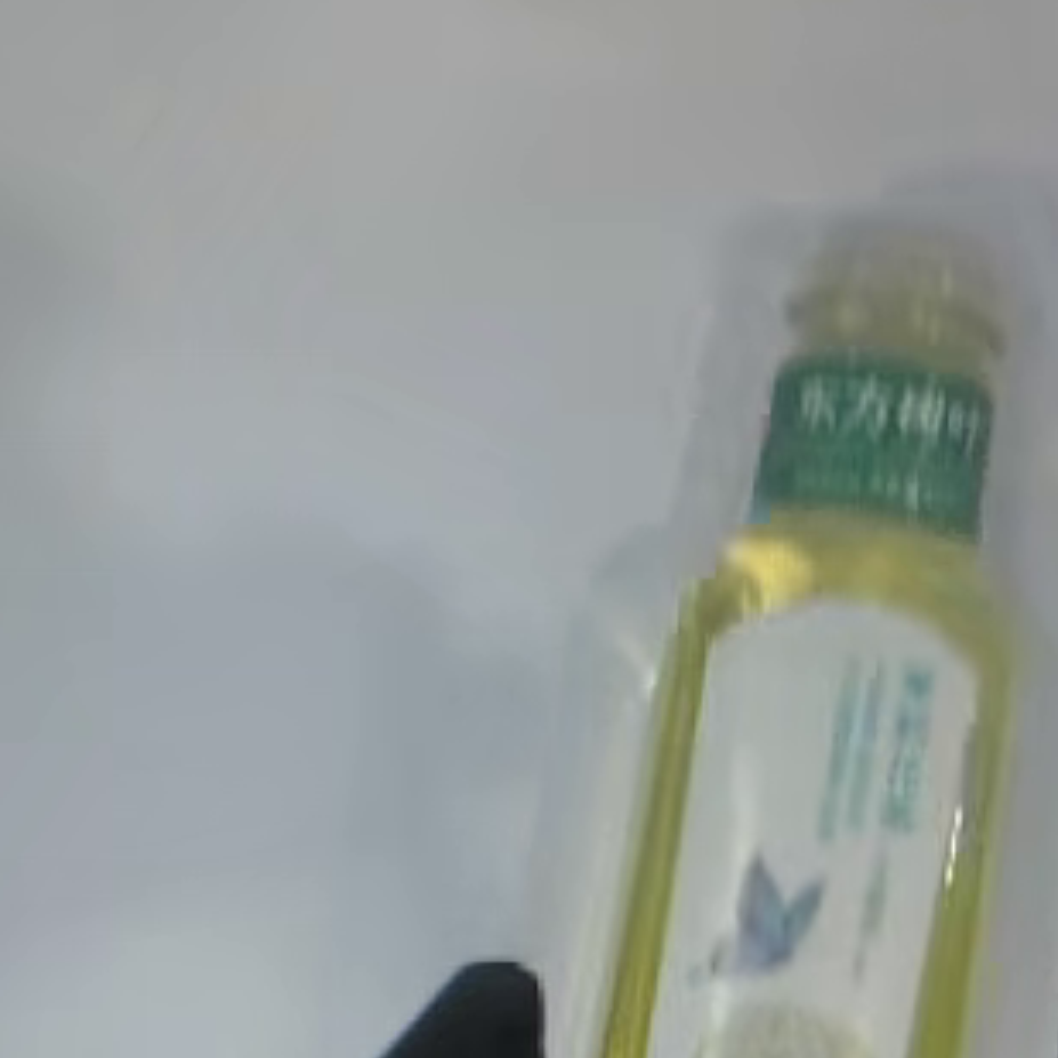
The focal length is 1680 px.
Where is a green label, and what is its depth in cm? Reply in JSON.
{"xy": [888, 439], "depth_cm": 28.4}
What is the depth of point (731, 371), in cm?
33.6
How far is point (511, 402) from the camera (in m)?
0.333
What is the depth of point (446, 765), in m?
0.322
